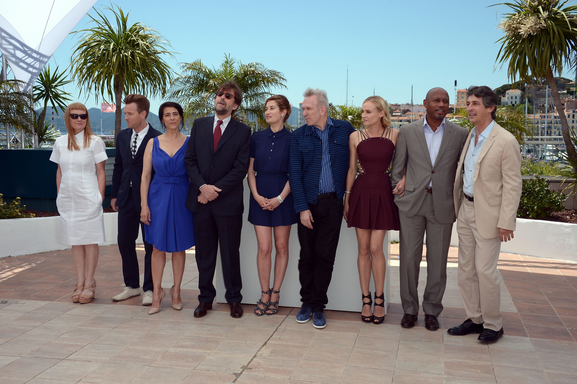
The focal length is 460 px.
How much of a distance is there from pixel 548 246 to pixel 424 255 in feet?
5.03

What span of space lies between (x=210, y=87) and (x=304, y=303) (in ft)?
36.2

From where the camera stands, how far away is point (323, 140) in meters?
3.55

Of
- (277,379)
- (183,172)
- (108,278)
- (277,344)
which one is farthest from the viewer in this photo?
(108,278)

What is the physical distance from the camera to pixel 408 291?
11.6ft

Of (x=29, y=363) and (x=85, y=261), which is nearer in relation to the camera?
(x=29, y=363)

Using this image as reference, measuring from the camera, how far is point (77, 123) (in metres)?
4.06

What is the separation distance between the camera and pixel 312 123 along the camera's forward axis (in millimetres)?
3562

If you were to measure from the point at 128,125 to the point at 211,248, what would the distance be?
131cm

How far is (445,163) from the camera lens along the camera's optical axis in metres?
3.36

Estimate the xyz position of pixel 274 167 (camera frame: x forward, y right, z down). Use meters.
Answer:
(3.62, -0.11, -0.20)

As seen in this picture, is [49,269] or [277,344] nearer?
[277,344]

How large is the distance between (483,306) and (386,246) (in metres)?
0.81

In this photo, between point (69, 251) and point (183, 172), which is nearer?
point (183, 172)

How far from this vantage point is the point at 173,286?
13.1 feet

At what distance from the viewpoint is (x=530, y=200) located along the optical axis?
20.6 ft

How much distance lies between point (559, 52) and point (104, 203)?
7.65m

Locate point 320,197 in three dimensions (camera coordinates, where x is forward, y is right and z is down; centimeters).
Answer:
(351, 24, 4)

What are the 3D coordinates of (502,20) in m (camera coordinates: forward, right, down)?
(7.56, 3.52, -2.82)

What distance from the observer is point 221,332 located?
3.44 m

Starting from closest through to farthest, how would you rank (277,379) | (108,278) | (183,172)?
1. (277,379)
2. (183,172)
3. (108,278)

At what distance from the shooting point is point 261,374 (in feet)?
9.05

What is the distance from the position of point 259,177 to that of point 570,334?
2.61 m
